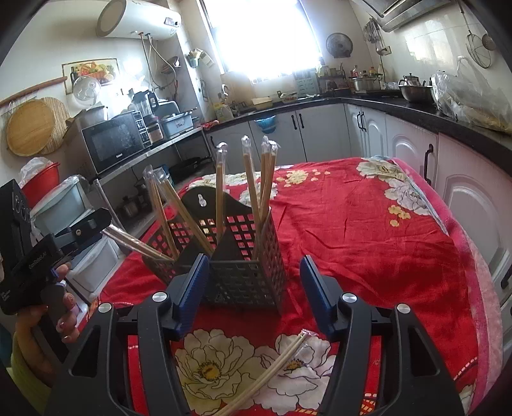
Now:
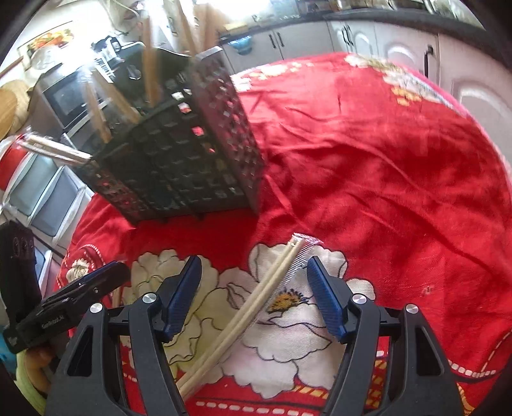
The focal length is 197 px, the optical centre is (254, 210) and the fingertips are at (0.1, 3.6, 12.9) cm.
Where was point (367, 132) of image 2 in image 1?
[358, 262]
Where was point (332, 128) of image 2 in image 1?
[335, 258]
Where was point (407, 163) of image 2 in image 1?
[380, 285]
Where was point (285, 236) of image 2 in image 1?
[297, 330]
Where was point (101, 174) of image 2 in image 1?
[170, 271]
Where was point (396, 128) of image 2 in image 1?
[379, 258]
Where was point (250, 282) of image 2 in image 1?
[275, 354]
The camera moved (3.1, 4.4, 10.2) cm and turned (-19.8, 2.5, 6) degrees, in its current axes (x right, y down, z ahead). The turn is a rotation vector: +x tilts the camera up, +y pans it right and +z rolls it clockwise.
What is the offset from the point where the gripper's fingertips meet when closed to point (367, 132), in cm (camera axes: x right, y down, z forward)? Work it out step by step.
Same point in image 1: (358, 262)
Lens distortion: too large to triangulate
Depth by eye ≈ 14.9 cm
Right of the camera ≈ 10.5 cm
Down from the camera ≈ -7.2 cm
Offset = (right, down, depth) - fingertips = (10.5, -7.2, 14.9) - (0.1, 3.6, 12.9) = (10.4, -10.8, 2.0) cm
Between the fingers? no
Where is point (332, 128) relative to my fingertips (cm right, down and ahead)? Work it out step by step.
Same point in image 1: (335, 258)
Lens distortion: too large to triangulate
Depth by eye ≈ 17.0 cm
Right of the camera ≈ 7.7 cm
Down from the camera ≈ -8.0 cm
Offset = (right, down, depth) - fingertips = (7.7, -8.0, 17.0) - (0.1, 3.6, 12.9) = (7.6, -11.6, 4.1) cm
Between the fingers? no
